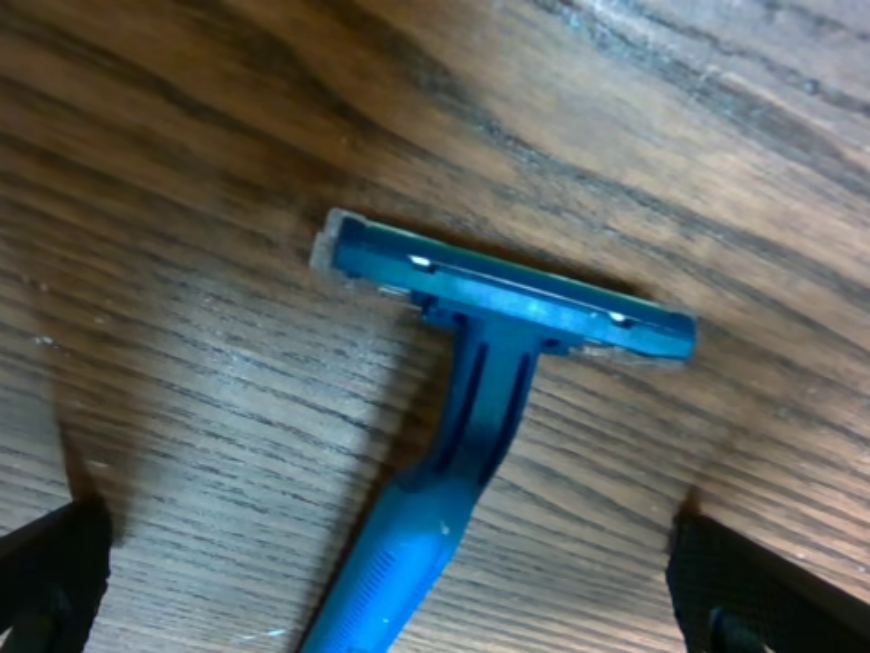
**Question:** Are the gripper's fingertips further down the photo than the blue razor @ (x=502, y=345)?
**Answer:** yes

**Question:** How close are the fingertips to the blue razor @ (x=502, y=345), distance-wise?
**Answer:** about 1.8in

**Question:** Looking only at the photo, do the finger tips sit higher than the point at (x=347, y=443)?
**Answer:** no

